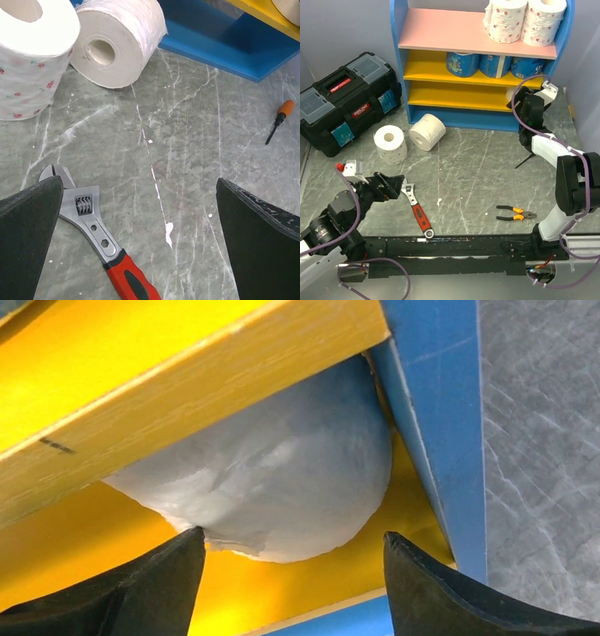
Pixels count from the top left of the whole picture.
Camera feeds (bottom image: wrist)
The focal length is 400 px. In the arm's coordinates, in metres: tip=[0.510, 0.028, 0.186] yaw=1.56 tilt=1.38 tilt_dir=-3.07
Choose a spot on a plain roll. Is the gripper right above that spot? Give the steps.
Plain roll: pixel (277, 483)
Where the gripper would land: (291, 538)
Offset right in the picture ≈ 0.014 m, ignoring height (the point only appears left of the landing spot because of the viewpoint)
Offset up in the picture ≈ 0.003 m
Picture right, in the arm's axes = (cos(yaw), sin(yaw)) = (cos(1.56), sin(1.56)) = (0.011, 1.000)
Picture up, in the arm's axes = (-sin(yaw), cos(yaw)) = (-1.000, 0.011)
Move = offset right × picture right + offset up × picture up = 0.014 × (0.011, 1.000) + 0.003 × (-1.000, 0.011) = (-0.003, 0.014) m
Target = tip + move = (0.510, 0.028) + (-0.003, 0.014) = (0.507, 0.042) m
Length of the move = √((-0.003)² + 0.014²) = 0.014 m
Lined up (within 0.02 m)? 0.014 < 0.02, so yes
